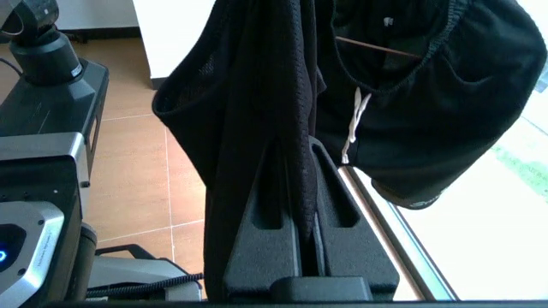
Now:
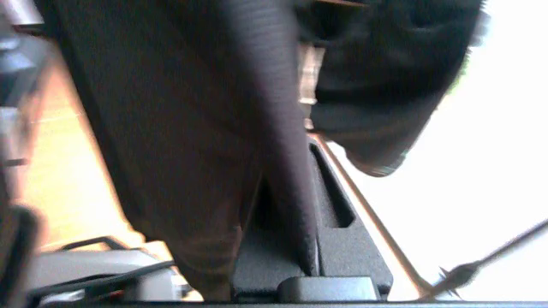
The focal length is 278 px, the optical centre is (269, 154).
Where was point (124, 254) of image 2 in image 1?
[151, 263]
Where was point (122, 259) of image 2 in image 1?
[150, 269]
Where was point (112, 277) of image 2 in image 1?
[139, 286]
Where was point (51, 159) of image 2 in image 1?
hidden
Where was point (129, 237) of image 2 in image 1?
[152, 244]
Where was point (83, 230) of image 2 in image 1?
[108, 234]
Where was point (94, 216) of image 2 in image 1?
[119, 221]
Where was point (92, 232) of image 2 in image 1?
[116, 236]
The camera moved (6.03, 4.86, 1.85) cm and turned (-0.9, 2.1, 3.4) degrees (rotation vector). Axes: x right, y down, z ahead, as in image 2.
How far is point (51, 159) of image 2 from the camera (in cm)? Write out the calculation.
Match in image 1: hidden, so can't triangulate
Depth by eye ≈ 135.0 cm
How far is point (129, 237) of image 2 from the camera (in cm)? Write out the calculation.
Match in image 1: (152, 244)
Lens distortion: small
Without the rotation = (152, 244) rotated by (0.9, -2.1, -3.4) degrees = (146, 248)
Disparity in x = 146 - 129 = 17 px
Pixels from centre = 146 - 269 = -123 px
Depth = (focal length * move right - pixels from centre * move ahead) / disparity = (278 * 6.03 - (-123) * 1.85) / 17 = (1676.34 - (-227.55)) / 17 = 1903.89 / 17 = 112.0 cm
